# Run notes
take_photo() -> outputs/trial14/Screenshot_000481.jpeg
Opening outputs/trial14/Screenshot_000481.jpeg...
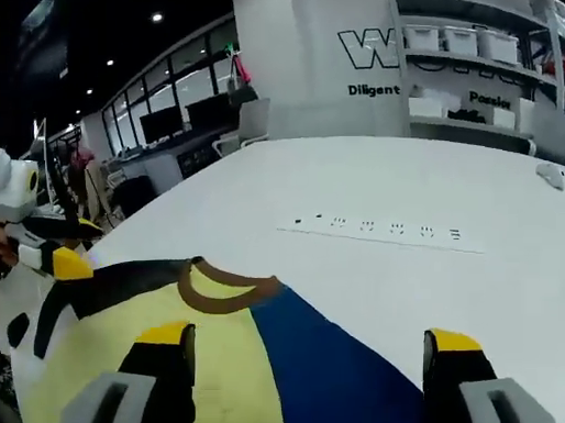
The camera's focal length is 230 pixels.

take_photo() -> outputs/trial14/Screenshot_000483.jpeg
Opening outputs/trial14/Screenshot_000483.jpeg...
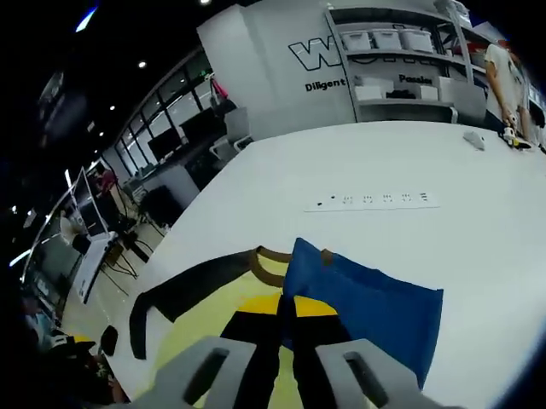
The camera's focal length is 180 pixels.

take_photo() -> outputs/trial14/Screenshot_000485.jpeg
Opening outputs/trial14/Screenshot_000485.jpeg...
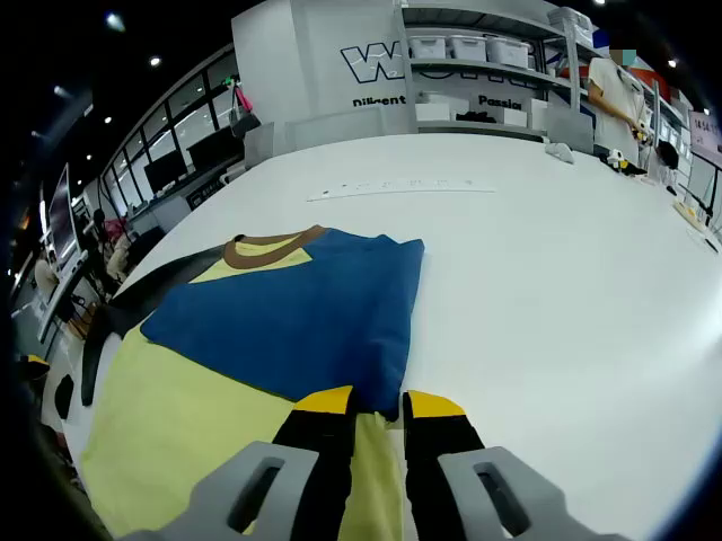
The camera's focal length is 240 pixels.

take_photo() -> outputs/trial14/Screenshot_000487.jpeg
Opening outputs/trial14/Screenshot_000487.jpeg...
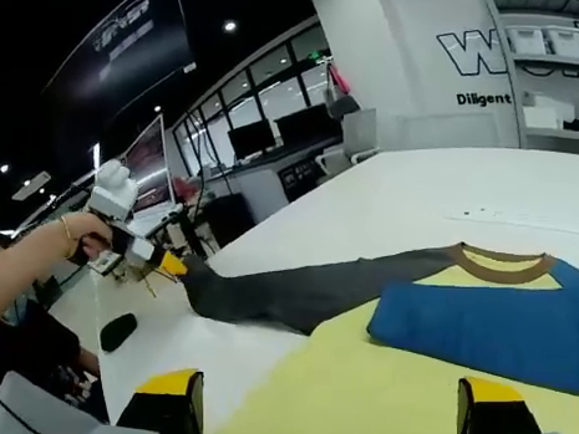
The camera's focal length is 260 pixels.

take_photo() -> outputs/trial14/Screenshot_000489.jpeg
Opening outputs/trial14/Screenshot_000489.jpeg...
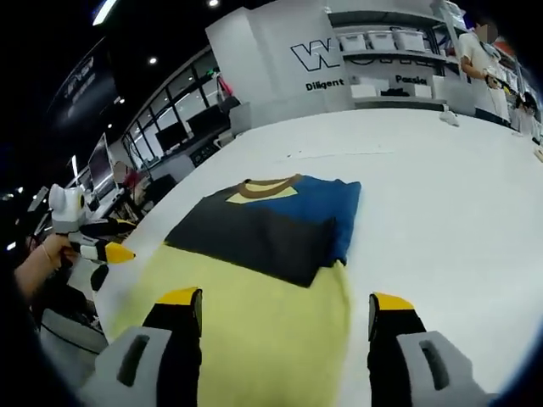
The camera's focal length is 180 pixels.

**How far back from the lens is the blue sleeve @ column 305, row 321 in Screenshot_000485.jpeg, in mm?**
Approximately 163mm.

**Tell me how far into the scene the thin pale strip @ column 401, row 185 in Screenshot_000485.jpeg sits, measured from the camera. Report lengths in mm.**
Approximately 346mm.

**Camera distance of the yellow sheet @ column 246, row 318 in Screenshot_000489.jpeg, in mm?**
Approximately 157mm.

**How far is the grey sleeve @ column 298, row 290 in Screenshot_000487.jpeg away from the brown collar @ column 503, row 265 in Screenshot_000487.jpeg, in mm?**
Approximately 266mm.

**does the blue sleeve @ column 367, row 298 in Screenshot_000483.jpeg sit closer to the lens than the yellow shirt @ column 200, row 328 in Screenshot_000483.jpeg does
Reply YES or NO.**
YES.

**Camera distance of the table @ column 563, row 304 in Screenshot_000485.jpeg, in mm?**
Approximately 143mm.

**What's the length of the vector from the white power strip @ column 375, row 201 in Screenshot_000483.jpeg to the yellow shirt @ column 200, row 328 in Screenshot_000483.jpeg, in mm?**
Approximately 396mm.

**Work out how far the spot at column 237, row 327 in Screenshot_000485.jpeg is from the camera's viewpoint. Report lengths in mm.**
Approximately 168mm.

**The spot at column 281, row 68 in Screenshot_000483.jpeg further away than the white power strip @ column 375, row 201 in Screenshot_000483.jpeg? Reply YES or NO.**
YES.

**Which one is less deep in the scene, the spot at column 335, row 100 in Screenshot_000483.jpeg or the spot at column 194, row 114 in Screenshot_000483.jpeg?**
The spot at column 335, row 100 in Screenshot_000483.jpeg.

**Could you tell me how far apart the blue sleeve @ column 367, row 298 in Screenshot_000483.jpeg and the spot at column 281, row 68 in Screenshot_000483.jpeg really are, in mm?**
Approximately 2592mm.

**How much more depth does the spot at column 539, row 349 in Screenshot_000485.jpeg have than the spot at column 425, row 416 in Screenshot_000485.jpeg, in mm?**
Approximately 43mm.

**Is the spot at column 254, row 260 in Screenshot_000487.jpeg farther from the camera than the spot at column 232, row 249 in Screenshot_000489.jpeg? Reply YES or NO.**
YES.

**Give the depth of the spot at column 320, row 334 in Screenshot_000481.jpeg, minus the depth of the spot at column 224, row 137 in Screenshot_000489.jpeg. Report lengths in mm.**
-1969mm.

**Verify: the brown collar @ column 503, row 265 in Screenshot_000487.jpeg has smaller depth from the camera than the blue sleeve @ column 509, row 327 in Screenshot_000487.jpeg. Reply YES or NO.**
NO.

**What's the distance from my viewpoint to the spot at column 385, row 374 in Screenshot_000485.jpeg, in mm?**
Approximately 117mm.

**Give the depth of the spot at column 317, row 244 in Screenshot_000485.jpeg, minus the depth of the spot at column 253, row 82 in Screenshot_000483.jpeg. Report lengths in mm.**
-1605mm.

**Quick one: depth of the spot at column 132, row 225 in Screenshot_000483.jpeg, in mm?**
Approximately 2178mm.

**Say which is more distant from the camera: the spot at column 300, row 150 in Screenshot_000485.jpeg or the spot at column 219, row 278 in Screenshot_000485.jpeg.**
The spot at column 300, row 150 in Screenshot_000485.jpeg.

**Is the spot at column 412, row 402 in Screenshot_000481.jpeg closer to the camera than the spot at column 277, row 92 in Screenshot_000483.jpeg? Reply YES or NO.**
YES.

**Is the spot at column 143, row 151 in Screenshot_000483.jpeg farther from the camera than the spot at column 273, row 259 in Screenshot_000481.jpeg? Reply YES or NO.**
YES.

